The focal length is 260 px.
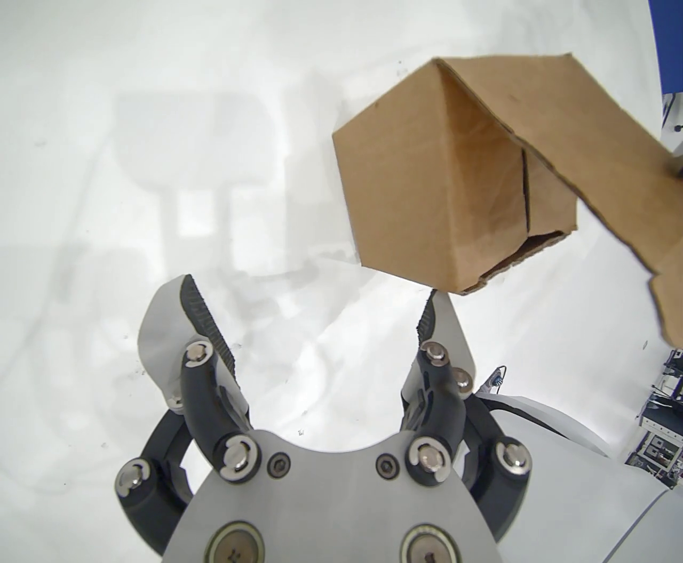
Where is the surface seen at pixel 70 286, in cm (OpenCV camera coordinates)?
(-12.3, -0.1, 11.3)

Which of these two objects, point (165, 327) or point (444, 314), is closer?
point (165, 327)

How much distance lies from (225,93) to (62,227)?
3.81 inches

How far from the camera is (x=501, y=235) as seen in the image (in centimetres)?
10.2

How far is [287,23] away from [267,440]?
17.8 centimetres

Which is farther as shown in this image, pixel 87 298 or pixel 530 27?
pixel 530 27

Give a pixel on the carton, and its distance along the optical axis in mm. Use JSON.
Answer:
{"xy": [427, 187], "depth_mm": 95}

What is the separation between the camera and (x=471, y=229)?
9.6 centimetres

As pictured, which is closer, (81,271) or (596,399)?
(81,271)

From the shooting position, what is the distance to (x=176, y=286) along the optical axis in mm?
86

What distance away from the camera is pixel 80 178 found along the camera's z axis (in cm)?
10.5

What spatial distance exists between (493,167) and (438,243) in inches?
1.29

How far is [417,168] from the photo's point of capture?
0.10 m

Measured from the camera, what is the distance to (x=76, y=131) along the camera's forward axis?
9.9 cm

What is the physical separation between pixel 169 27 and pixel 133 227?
9.0 cm

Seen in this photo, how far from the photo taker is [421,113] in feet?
0.28

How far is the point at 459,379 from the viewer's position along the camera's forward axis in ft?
0.27

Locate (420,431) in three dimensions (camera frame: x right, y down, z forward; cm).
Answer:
(2.2, 3.5, 6.2)
